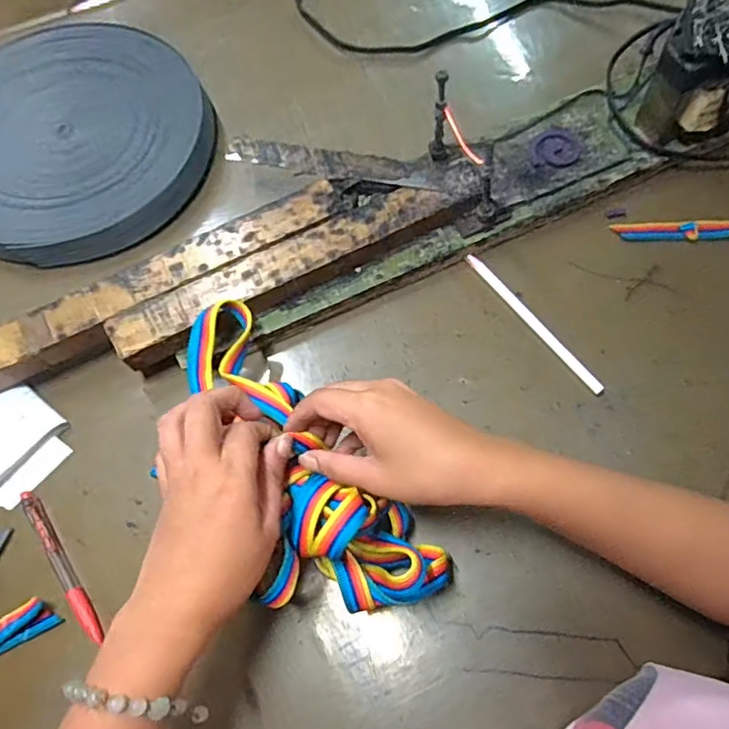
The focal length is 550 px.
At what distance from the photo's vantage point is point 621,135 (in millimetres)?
519

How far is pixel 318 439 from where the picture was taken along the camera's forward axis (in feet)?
1.20

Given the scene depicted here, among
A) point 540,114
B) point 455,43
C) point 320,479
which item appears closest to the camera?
point 320,479

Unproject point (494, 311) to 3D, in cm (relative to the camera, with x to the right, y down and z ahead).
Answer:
(11.4, -4.4, 47.3)

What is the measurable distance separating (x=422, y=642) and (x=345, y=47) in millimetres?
605

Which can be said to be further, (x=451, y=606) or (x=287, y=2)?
(x=287, y=2)

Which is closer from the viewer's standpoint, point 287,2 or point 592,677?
point 592,677

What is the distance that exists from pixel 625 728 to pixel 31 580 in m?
0.41

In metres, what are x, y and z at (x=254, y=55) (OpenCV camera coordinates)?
(-0.109, -0.320, 0.640)

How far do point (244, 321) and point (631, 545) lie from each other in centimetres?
32.2

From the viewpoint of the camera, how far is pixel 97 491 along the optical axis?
44.3 cm

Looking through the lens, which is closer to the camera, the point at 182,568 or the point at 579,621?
the point at 182,568

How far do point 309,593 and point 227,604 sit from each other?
0.364 ft

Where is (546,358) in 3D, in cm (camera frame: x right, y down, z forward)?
(15.4, -0.4, 44.6)

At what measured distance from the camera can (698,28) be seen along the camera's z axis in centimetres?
43.7

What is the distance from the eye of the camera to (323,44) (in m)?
0.65

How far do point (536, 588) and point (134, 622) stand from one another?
26.1 cm

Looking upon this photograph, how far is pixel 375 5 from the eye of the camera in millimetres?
660

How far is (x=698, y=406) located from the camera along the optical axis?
1.370 feet

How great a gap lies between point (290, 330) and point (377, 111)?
265 mm

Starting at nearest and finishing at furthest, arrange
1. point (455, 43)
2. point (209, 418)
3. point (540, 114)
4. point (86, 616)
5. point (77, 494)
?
1. point (209, 418)
2. point (86, 616)
3. point (77, 494)
4. point (540, 114)
5. point (455, 43)

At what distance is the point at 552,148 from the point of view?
522 mm

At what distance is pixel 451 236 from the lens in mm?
487
